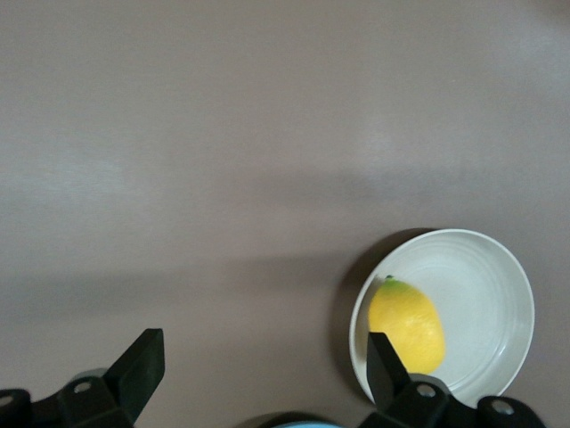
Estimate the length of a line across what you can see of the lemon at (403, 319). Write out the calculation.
Actual size ≈ 7.7 cm
Edge pixels: (376, 292), (442, 359)
Apparent size = √((442 - 376)² + (359 - 292)²) = 94 px
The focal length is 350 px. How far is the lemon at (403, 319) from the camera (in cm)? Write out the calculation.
Distance from the camera = focal length × actual size / apparent size = 350 × 7.7 / 94 = 28.7 cm
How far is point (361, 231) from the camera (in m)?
0.34
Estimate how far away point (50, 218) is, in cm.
29.0
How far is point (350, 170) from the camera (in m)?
0.33
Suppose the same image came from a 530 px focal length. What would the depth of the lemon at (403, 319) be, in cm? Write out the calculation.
Distance from the camera = focal length × actual size / apparent size = 530 × 7.7 / 94 = 43.4 cm
